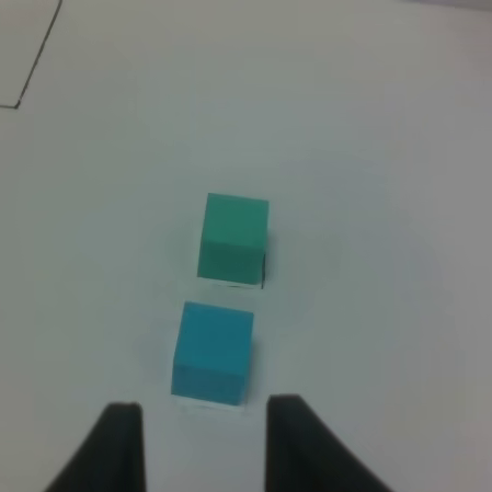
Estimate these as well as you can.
Is the teal-green cube near 233,237 slimmer than 7.6 cm? Reply YES or NO. Answer: YES
Can you confirm whether the blue cube near 213,352 is wider than 8 cm? Reply YES or NO. Answer: NO
Relative to the photo, should the blue cube near 213,352 be pushed down or up so it arrives at the teal-green cube near 233,237? Answer: Up
